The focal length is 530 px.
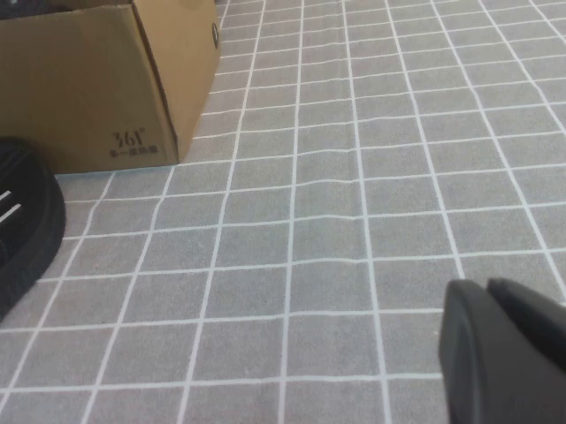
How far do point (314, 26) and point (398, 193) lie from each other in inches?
11.88

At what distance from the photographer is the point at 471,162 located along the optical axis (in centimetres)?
36.8

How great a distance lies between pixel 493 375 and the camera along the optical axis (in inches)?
3.08

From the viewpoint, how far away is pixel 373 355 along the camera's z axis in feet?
0.859

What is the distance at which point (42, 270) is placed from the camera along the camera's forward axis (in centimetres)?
34.0

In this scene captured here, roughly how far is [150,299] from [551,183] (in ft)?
0.849

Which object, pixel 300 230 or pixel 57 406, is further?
pixel 300 230

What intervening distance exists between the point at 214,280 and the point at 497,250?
0.163 metres

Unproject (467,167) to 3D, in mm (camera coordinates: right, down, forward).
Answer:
(131, -35, 365)

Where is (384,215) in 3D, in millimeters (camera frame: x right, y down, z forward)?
(69, -2, 339)

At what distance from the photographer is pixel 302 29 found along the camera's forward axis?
1.913 ft

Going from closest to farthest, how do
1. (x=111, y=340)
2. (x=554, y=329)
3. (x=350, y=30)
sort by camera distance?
(x=554, y=329) → (x=111, y=340) → (x=350, y=30)

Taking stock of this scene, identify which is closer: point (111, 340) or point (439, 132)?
point (111, 340)

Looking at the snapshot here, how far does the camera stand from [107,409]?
260 mm

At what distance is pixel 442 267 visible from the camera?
0.983 feet

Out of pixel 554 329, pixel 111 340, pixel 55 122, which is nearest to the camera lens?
pixel 554 329

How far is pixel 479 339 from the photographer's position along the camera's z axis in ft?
0.303

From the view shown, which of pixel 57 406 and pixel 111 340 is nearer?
pixel 57 406

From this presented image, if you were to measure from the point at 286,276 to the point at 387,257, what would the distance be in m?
0.060

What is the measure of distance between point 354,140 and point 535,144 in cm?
12.6

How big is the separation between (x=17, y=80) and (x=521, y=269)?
342mm

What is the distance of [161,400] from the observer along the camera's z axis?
0.259 m

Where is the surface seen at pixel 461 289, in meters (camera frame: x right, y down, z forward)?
(0.038, 0.015, 0.110)
